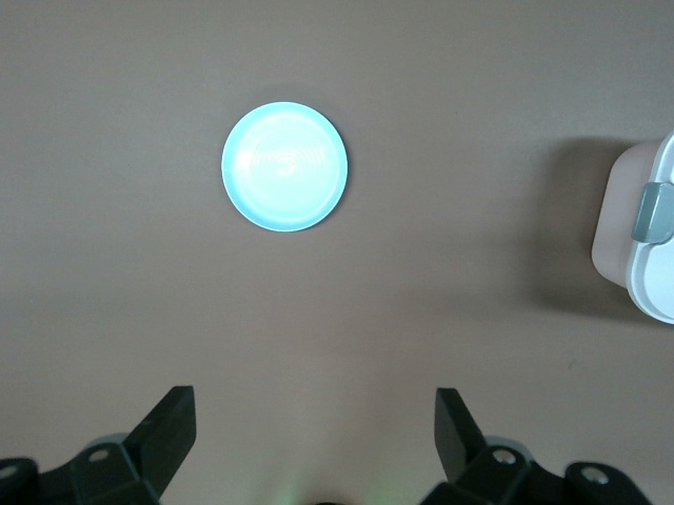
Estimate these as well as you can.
Question: Give your best guess for how wide the light blue plate is.
(1) 18 cm
(2) 11 cm
Answer: 1

Question: How far back from the lens is the light blue plate?
(1) 33 cm
(2) 60 cm
Answer: 2

